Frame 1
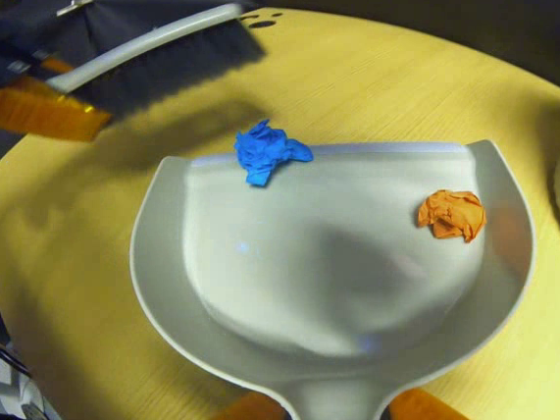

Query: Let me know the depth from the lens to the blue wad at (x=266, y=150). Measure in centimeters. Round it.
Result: Around 18 centimeters.
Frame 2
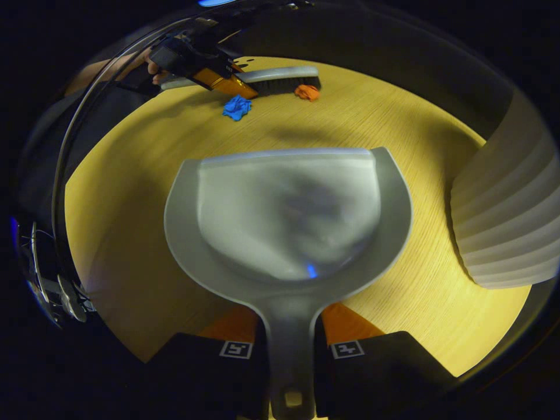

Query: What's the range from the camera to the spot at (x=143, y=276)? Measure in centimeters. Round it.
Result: Around 15 centimeters.
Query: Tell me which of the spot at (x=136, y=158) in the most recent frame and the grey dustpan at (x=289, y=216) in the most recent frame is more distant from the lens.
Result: The spot at (x=136, y=158) in the most recent frame.
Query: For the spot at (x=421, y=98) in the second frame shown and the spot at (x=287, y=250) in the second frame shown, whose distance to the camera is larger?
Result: The spot at (x=421, y=98) in the second frame shown.
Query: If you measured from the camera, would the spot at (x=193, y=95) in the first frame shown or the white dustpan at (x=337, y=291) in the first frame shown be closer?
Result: The white dustpan at (x=337, y=291) in the first frame shown.
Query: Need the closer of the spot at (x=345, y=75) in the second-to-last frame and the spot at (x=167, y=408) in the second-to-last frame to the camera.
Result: The spot at (x=167, y=408) in the second-to-last frame.
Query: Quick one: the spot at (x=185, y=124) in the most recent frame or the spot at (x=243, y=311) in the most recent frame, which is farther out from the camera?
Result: The spot at (x=185, y=124) in the most recent frame.
